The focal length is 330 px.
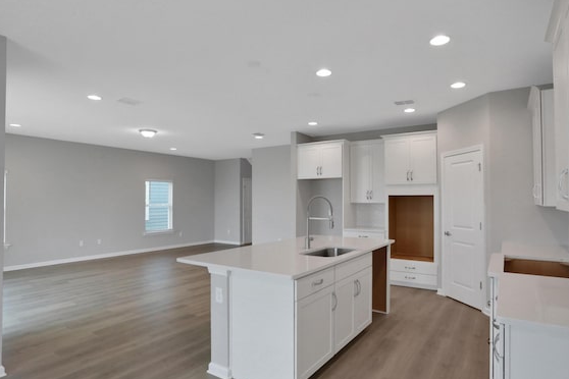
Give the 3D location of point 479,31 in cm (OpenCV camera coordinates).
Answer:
(149, -121, 245)

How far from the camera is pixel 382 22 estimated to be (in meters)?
2.36

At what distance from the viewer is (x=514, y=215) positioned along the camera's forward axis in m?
3.68

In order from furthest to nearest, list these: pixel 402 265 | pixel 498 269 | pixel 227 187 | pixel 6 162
pixel 227 187, pixel 6 162, pixel 402 265, pixel 498 269

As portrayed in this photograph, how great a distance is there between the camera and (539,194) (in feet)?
10.1

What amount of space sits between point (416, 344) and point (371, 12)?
287cm

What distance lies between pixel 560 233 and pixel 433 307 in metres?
1.64

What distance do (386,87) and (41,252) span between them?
24.3 feet

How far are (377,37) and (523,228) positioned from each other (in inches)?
111

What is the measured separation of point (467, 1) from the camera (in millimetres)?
2088

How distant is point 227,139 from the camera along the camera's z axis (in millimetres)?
6935

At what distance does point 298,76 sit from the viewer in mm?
3432

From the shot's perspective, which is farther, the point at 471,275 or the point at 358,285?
the point at 471,275

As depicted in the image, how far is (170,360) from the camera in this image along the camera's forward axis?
2.81 meters

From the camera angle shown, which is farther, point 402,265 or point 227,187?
point 227,187

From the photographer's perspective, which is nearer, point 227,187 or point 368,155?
point 368,155

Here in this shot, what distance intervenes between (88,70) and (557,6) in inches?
146

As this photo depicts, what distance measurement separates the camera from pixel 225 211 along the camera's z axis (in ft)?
34.1

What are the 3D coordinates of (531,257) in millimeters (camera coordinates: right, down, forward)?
(2121, 582, 2705)

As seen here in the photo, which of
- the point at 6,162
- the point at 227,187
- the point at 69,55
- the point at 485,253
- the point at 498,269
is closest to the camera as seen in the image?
the point at 498,269

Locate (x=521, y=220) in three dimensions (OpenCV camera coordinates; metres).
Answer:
(2.73, 0.36, 3.65)

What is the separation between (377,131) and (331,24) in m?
3.83

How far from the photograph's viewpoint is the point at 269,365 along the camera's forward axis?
229 centimetres
